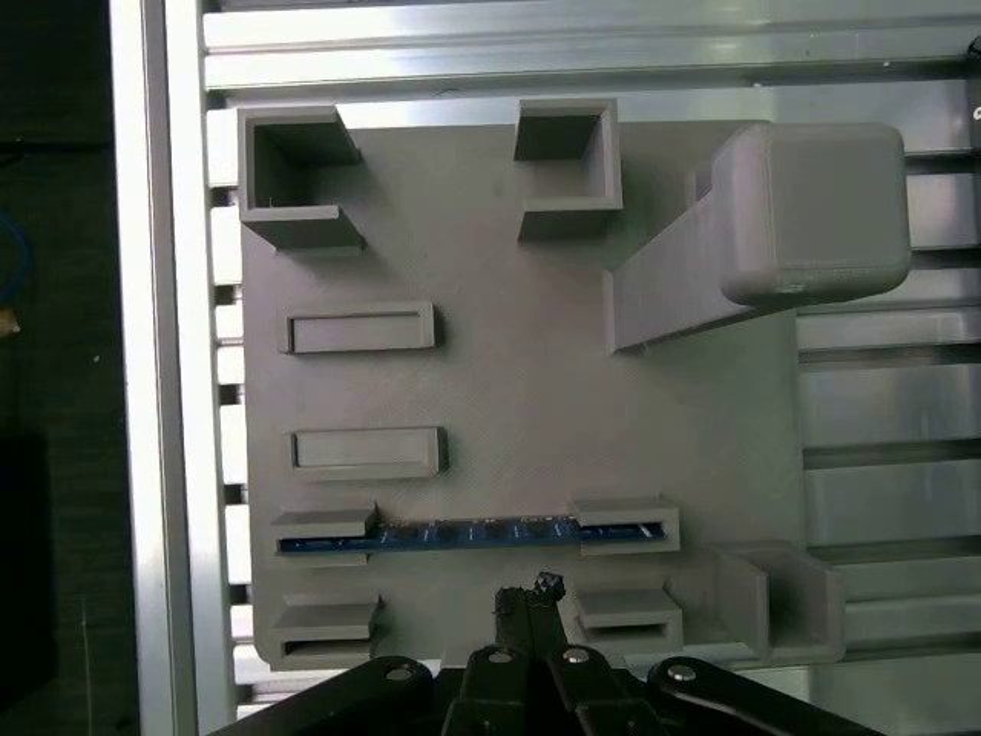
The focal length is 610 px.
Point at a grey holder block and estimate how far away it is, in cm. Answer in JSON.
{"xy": [785, 594], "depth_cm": 22.1}
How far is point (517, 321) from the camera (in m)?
0.237
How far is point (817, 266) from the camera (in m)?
0.099
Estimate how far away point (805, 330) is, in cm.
24.7
